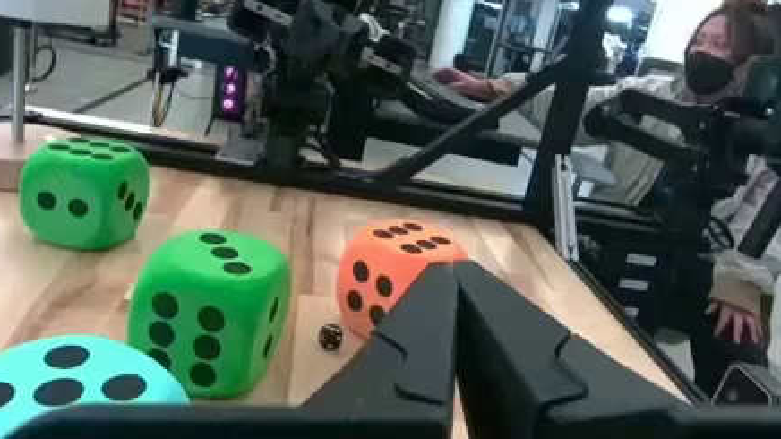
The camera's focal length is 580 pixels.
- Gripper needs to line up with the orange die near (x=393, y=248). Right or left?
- left
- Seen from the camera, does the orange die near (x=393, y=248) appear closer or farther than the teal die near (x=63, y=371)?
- farther
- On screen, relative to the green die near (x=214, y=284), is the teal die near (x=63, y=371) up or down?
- down
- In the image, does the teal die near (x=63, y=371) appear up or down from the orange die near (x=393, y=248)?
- down
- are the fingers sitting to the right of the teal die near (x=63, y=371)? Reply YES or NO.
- YES
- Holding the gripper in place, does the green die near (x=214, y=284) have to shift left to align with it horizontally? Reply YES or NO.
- NO
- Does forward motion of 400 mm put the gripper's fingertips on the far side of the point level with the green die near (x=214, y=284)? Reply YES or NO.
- YES
